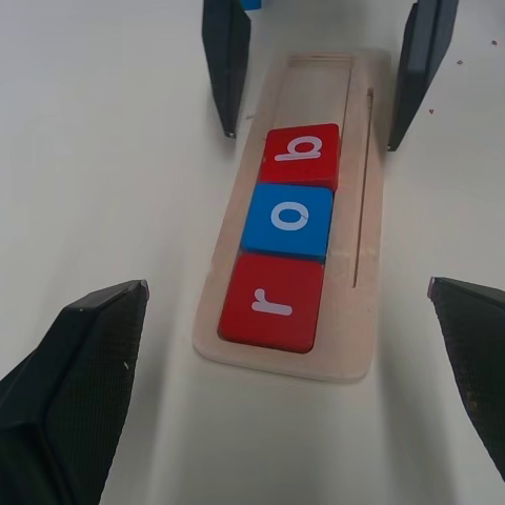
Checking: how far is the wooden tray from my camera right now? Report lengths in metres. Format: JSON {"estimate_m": 0.181}
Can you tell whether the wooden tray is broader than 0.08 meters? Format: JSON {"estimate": false}
